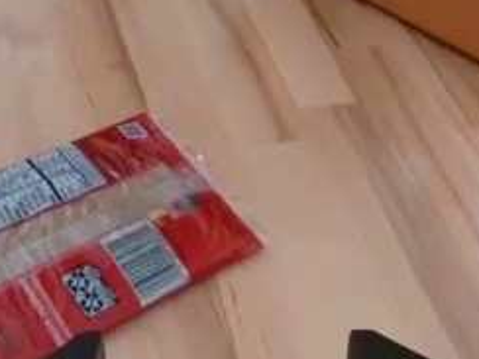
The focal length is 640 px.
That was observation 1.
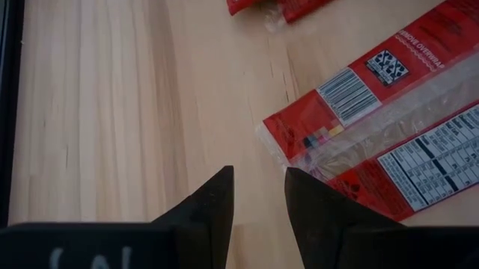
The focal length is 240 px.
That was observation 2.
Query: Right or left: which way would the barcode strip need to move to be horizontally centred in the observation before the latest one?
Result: Right.
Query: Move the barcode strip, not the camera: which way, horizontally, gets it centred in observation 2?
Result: Left.
